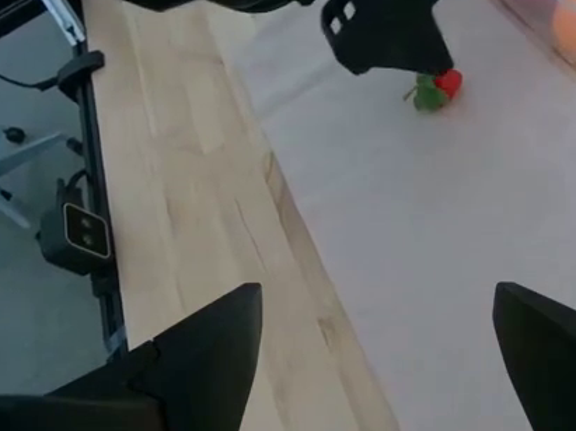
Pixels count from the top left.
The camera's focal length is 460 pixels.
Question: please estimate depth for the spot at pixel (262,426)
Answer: About 30.5 cm.

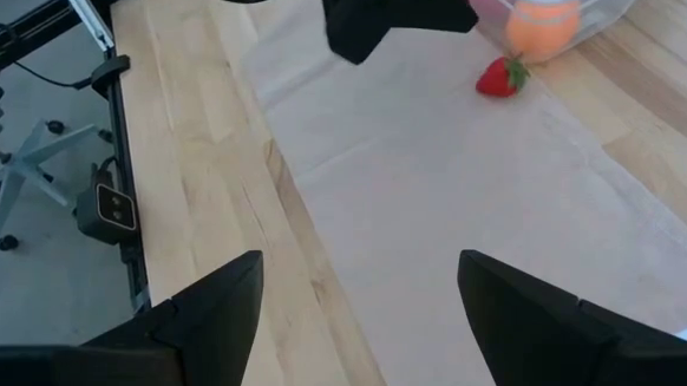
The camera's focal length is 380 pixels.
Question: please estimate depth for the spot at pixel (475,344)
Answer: About 26.7 cm.

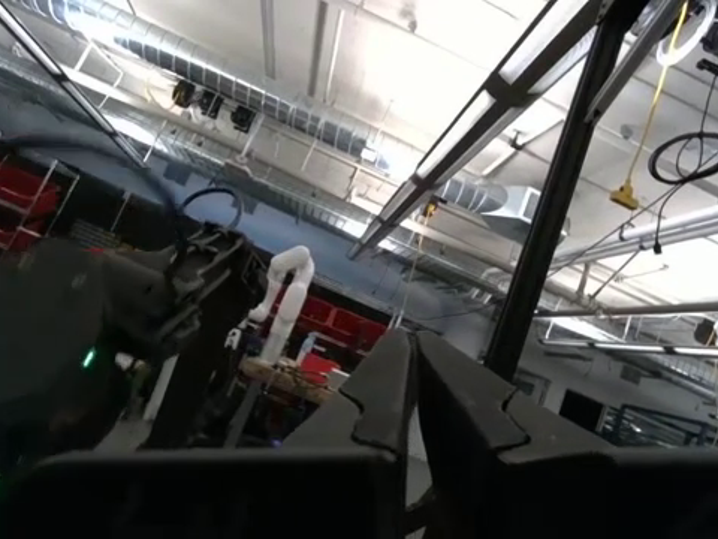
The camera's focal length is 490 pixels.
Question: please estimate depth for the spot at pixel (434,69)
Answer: About 293.3 cm.

